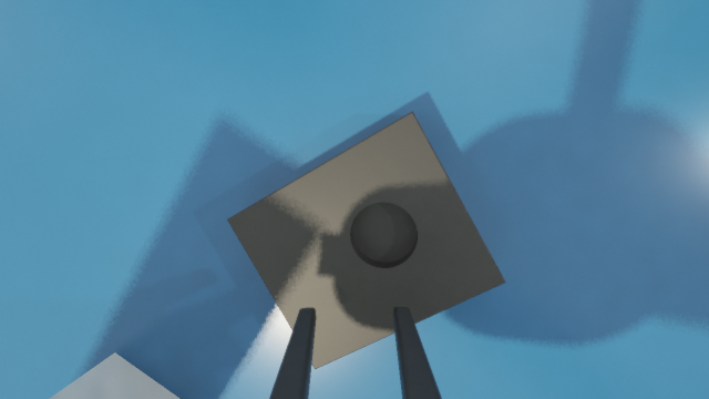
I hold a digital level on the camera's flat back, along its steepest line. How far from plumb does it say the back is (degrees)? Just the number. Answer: 79
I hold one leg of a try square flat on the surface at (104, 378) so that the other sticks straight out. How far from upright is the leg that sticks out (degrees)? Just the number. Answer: 90
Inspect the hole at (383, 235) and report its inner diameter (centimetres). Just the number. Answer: 2.3
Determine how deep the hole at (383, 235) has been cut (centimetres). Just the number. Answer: 0.7
